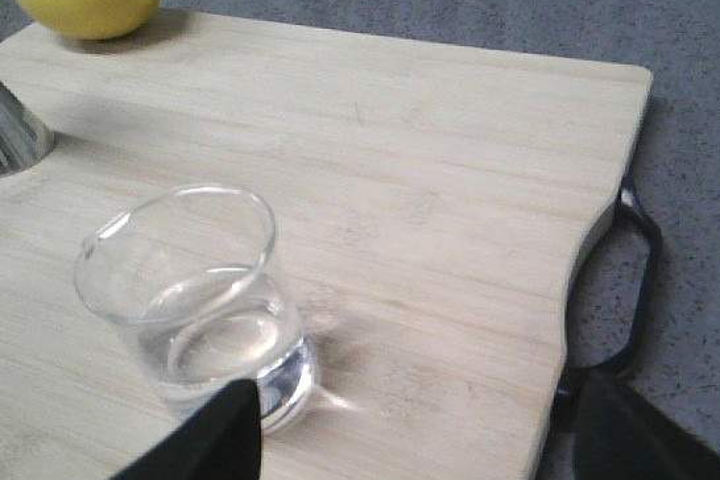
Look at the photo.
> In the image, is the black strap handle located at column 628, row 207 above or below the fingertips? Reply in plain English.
In the image, the black strap handle located at column 628, row 207 is above the fingertips.
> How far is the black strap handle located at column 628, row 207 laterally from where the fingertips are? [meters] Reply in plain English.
Looks like 0.080m right.
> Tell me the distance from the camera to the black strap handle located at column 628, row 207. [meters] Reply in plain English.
Somewhere near 0.252m.
